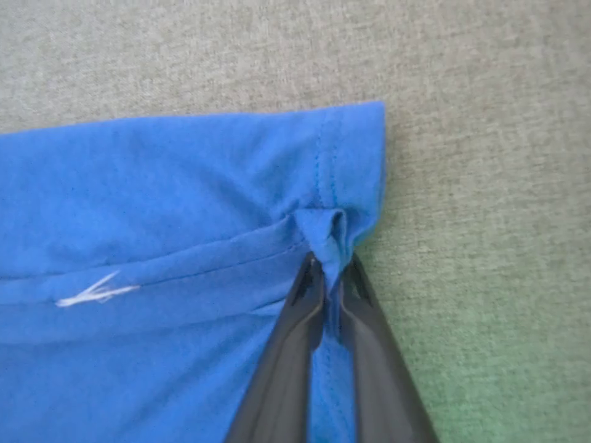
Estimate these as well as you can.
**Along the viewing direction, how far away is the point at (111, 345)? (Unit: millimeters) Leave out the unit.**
109

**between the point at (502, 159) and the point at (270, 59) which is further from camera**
point at (270, 59)

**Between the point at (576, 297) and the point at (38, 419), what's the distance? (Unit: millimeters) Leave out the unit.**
181

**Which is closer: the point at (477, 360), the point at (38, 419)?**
point at (477, 360)

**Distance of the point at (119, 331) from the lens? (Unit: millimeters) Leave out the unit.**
107

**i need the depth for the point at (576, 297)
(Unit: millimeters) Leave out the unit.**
78

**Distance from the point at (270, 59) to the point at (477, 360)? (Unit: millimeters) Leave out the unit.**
120

